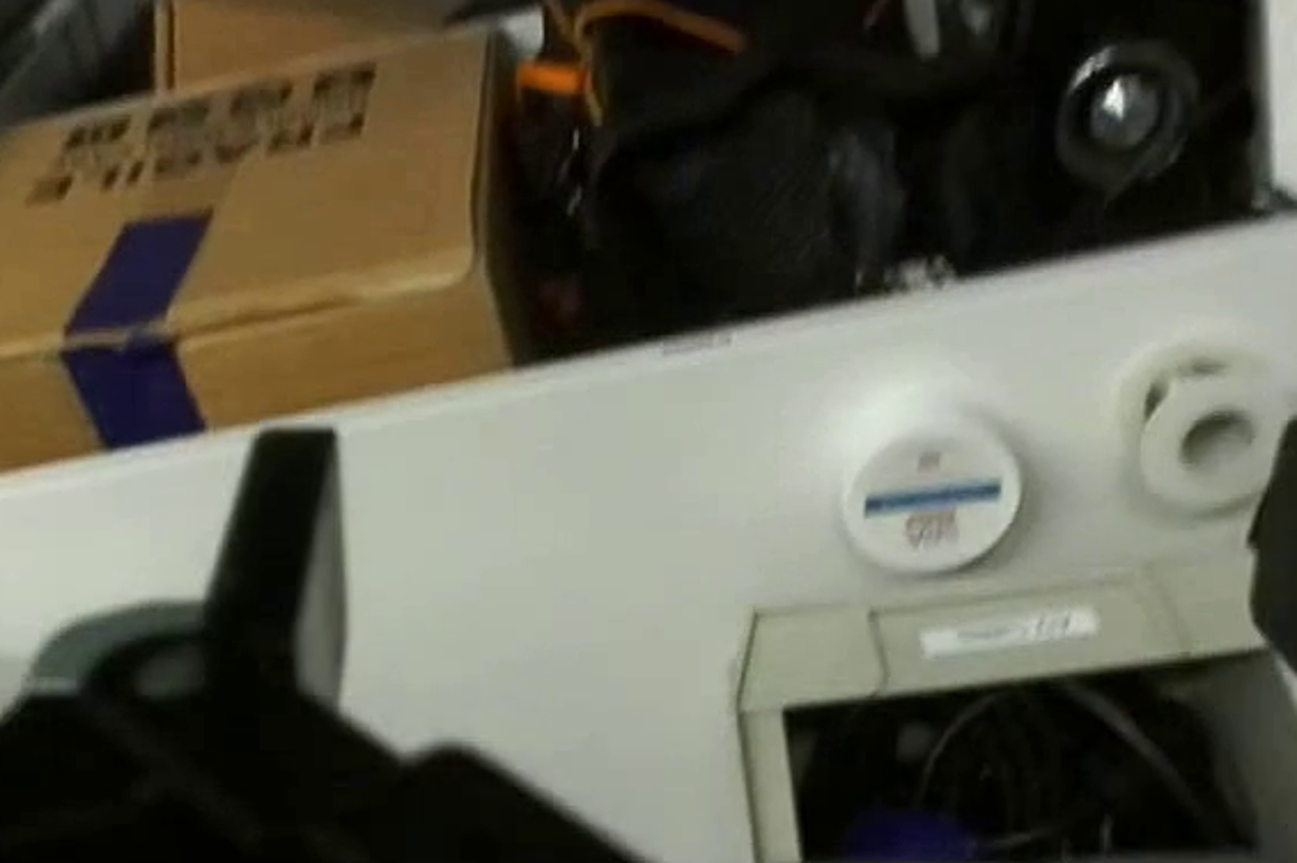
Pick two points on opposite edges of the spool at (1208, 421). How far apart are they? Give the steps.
True span ≈ 6.4 cm
Edges: (1162, 508), (1244, 357)
Apparent span = √((1244 − 1162)² + (508 − 357)²) = 172 px
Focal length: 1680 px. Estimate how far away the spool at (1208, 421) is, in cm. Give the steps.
Distance from the camera = focal length × true span / apparent span = 1680 × 6.4 / 172 = 62.5 cm
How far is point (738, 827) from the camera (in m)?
0.71
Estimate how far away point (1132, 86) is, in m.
0.82
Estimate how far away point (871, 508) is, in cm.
63.7
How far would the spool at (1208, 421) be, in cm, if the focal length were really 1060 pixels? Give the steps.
Distance from the camera = focal length × true span / apparent span = 1060 × 6.4 / 172 = 39.4 cm
